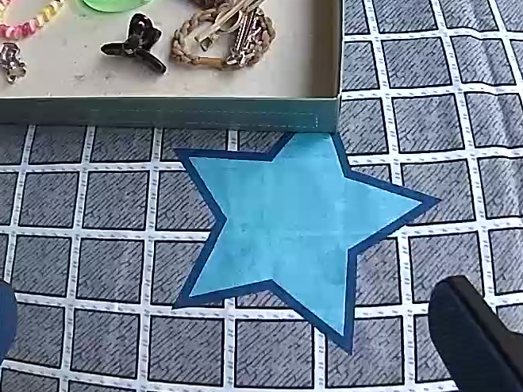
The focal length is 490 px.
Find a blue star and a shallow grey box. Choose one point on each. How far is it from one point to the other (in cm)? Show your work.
Blue star: at (290, 220), depth: about 24.3 cm
Shallow grey box: at (123, 113), depth: about 26.7 cm
Offset across the image: about 10.5 cm
Depth offset = 26.7 - 24.3 = 2.4 cm
Distance = sqrt(offset across the image^2 + depth offset^2) = sqrt(10.5^2 + 2.4^2) = 10.8 cm
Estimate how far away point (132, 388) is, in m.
0.219
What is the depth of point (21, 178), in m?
0.282
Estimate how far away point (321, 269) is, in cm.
22.9
